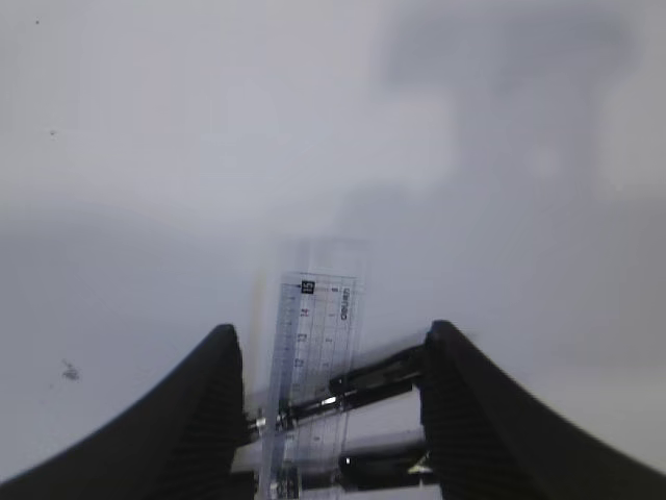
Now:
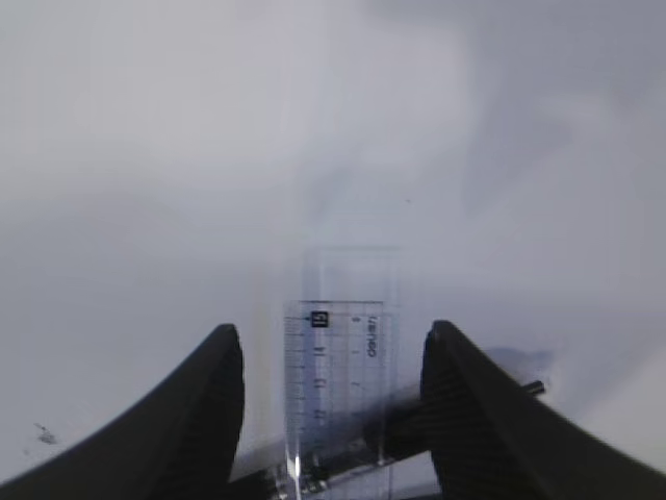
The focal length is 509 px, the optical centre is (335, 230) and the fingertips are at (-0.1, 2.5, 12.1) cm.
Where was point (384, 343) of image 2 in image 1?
[353, 310]
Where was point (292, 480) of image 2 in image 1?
[270, 419]
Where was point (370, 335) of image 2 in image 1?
[344, 303]
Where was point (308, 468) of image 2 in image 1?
[284, 408]
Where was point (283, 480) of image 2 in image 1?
[263, 419]
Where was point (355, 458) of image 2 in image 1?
[323, 406]
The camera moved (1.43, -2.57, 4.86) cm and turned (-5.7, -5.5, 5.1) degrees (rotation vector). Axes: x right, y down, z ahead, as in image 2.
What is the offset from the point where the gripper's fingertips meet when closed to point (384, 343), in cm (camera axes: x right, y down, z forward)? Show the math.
Same point in image 1: (353, 310)
Lens distortion: small
Corrected for the turn = (353, 310) rotated by (5.7, 5.5, -5.1) degrees = (407, 255)
Parallax in y = 255 - 343 = -88 px
Pixels from centre = 255 - 230 = 25 px
Depth = (focal length · move down - pixels from centre · move ahead) / parallax = (509 · (-2.57) - 25 · 4.86) / (-88) = (-1308.13 - 121.5) / (-88) = -1429.63 / (-88) = 16.2 cm
Right of the camera = (x - centre x) · depth / focal length = (384 - 335) · 16.2 / 509 = 1.6 cm
Down from the camera = (y - centre y) · depth / focal length = (343 - 230) · 16.2 / 509 = 3.6 cm
Offset = (right, down, depth) - fingertips = (1.6, 3.6, 16.2) - (-0.1, 2.5, 12.1) = (1.7, 1.1, 4.1) cm
Between the fingers? no
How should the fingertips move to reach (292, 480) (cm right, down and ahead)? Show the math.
Same point in image 1: (270, 419)
Lens distortion: small
Corrected for the turn = (270, 419) rotated by (5.7, 5.5, -5.1) degrees = (335, 365)
Parallax in y = 365 - 480 = -115 px
Pixels from centre = 365 - 230 = 135 px
Depth = (focal length · move down - pixels from centre · move ahead) / parallax = (509 · (-2.57) - 135 · 4.86) / (-115) = (-1308.13 - 656.1) / (-115) = -1964.23 / (-115) = 17.1 cm
Right of the camera = (x - centre x) · depth / focal length = (292 - 335) · 17.1 / 509 = -1.4 cm
Down from the camera = (y - centre y) · depth / focal length = (480 - 230) · 17.1 / 509 = 8.4 cm
Offset = (right, down, depth) - fingertips = (-1.4, 8.4, 17.1) - (-0.1, 2.5, 12.1) = (-1.3, 5.9, 5.0) cm
Between the fingers? no
